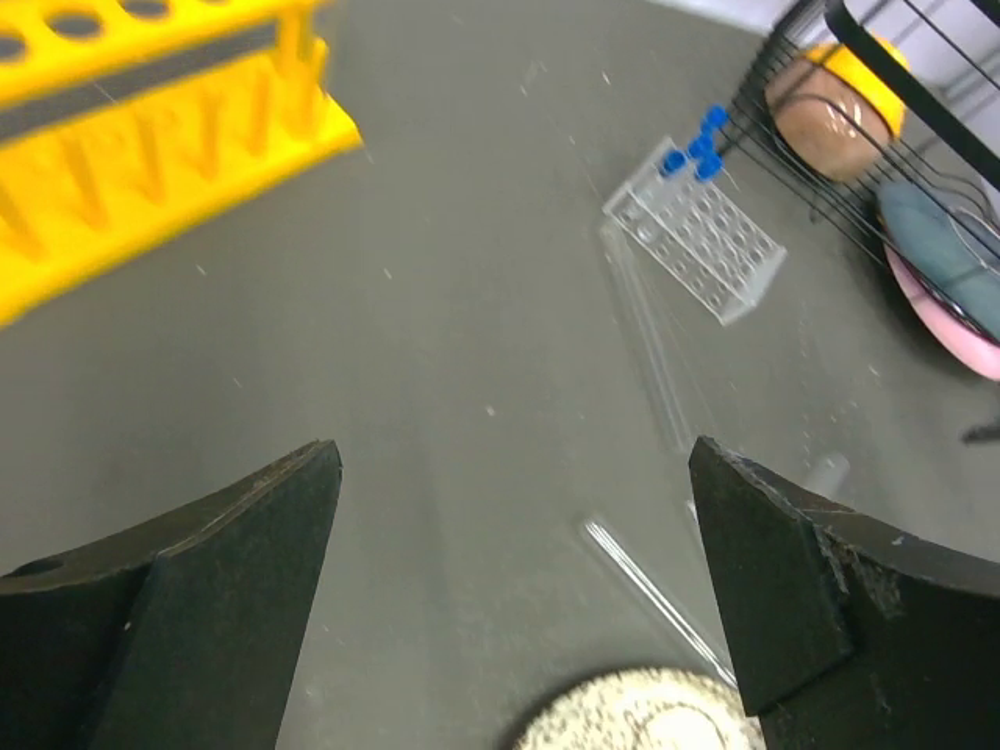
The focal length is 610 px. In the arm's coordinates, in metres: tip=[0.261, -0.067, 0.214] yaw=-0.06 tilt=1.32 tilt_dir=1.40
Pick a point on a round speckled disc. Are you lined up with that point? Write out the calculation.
Round speckled disc: pixel (633, 710)
Going straight down, the gripper lands at: (367, 558)
Gap right in the picture: about 0.155 m
Gap up in the picture: about -0.075 m
Picture right, in the arm's axes = (cos(yaw), sin(yaw)) = (cos(-0.06), sin(-0.06)) = (0.998, -0.060)
Picture up, in the arm's axes = (-sin(yaw), cos(yaw)) = (0.060, 0.998)
Move = gap right * picture right + gap up * picture up = 0.155 * (0.998, -0.060) + (-0.075) * (0.060, 0.998) = (0.150, -0.084) m
New position = tip + move = (0.261, -0.067) + (0.150, -0.084) = (0.411, -0.151) m
Distance to move = sqrt(0.150^2 + (-0.084)^2) = 0.172 m
Lined up (within 0.02 m)? 0.172 >= 0.02, so no
